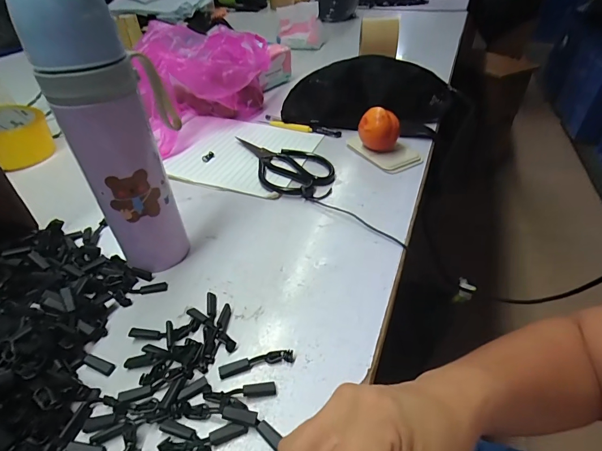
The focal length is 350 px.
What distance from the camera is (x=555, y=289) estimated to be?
159.5cm

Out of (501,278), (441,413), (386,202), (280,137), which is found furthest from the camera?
(501,278)

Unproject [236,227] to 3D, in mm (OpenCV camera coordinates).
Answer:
(-75, 2, 412)

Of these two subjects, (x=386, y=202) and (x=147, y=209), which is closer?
(x=147, y=209)

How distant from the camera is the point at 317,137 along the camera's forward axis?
1.884 ft

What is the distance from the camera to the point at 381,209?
0.42 meters

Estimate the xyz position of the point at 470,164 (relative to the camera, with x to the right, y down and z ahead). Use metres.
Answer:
(0.879, -0.316, 1.839)

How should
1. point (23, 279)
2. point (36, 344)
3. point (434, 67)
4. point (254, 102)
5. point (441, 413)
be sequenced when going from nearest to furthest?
point (441, 413), point (36, 344), point (23, 279), point (254, 102), point (434, 67)

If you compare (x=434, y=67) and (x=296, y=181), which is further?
(x=434, y=67)

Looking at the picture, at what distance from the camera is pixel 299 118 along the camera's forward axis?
584 mm

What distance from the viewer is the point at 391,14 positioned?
4.768 feet

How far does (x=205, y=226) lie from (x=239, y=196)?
66mm

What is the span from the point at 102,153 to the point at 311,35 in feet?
2.75

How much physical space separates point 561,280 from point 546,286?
0.218 ft

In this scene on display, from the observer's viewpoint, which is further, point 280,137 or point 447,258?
point 447,258

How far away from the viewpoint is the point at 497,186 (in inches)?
77.06

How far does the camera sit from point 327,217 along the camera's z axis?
16.36 inches

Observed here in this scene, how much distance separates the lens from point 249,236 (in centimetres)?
39.9

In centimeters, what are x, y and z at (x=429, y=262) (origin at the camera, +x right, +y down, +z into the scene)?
(70.8, 20.5, 195.7)

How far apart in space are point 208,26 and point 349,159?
96.5cm

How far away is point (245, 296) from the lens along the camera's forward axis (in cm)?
33.1

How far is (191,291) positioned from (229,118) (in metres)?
0.38

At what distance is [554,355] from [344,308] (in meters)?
0.16
